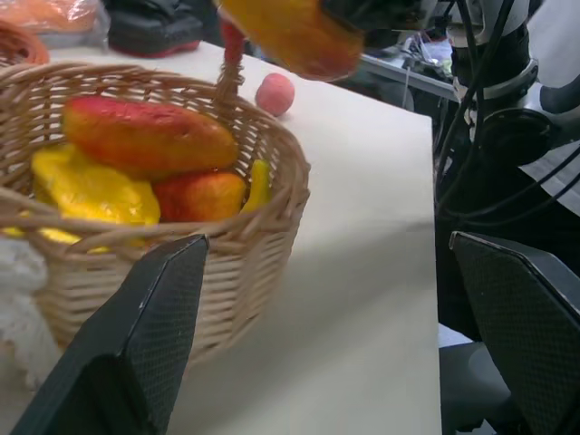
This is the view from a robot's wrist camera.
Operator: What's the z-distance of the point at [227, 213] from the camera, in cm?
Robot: about 25.9 cm
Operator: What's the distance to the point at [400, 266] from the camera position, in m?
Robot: about 0.324 m
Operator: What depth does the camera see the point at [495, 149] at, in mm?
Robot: about 348 mm
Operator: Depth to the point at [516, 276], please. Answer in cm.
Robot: about 7.4 cm
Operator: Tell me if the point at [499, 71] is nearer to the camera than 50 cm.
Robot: yes
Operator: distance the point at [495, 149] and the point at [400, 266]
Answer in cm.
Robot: about 15.3 cm
